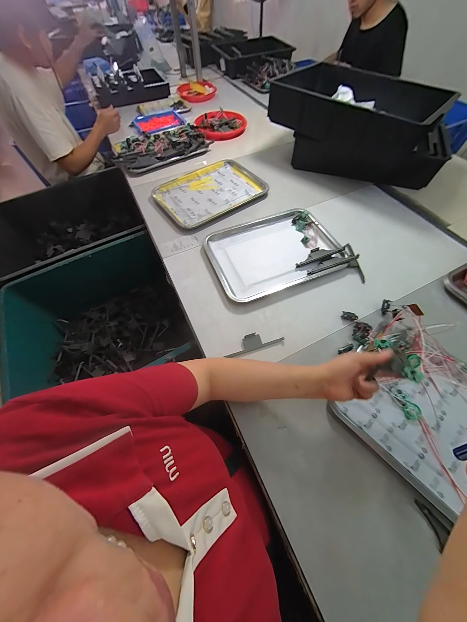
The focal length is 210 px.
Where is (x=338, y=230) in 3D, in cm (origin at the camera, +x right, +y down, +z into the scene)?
(32.4, -24.8, 65.3)

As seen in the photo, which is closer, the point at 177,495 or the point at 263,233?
the point at 177,495

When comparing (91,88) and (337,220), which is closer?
(337,220)

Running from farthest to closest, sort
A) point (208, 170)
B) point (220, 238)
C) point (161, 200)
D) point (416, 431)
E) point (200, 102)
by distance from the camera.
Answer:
point (200, 102)
point (208, 170)
point (161, 200)
point (220, 238)
point (416, 431)

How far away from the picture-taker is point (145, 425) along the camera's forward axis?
0.229 meters

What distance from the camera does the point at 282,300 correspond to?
52.8 centimetres

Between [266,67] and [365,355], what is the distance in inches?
69.02

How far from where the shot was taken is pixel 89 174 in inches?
39.16

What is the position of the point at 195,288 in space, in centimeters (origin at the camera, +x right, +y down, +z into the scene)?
(-10.0, -5.7, 54.7)

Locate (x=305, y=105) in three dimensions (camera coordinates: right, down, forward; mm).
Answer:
(229, -651, 669)

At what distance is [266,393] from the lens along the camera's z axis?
0.352 metres

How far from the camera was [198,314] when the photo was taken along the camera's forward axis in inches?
19.73

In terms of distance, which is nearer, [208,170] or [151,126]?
[208,170]

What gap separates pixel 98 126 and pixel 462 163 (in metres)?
1.428

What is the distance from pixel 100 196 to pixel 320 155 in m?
1.010

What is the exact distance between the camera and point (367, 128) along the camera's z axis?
646 millimetres

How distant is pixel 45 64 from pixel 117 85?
288mm

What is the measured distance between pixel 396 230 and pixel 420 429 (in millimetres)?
572

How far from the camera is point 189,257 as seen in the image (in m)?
0.604

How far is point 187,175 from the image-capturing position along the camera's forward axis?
2.540ft

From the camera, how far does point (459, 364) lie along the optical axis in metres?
0.419

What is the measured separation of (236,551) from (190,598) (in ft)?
0.238

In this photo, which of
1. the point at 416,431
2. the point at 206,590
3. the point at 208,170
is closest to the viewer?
the point at 206,590
